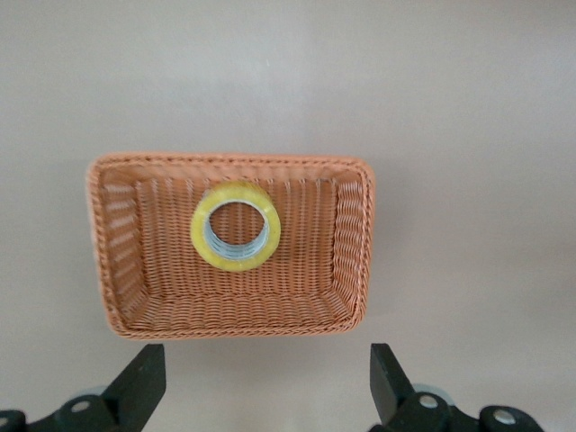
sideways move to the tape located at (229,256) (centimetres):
7.0 left
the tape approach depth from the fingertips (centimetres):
28.8
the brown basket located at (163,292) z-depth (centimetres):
50.4
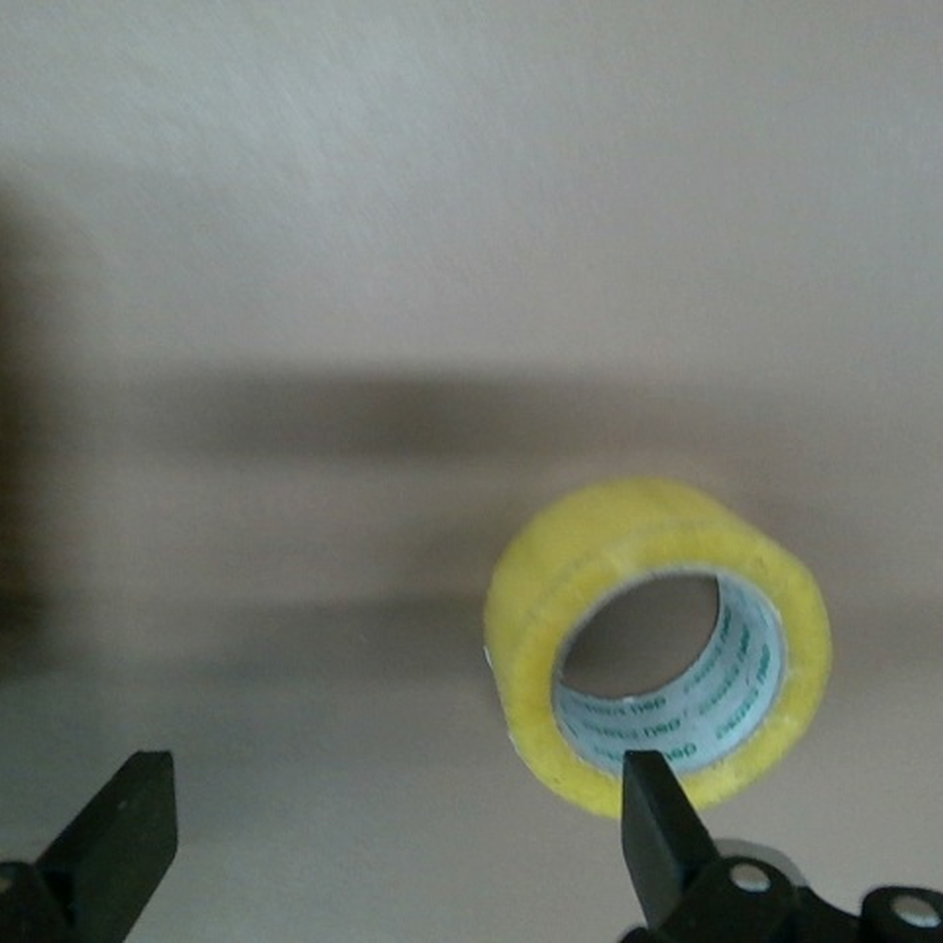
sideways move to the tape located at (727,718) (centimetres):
10.9 right
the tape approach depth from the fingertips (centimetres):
10.1
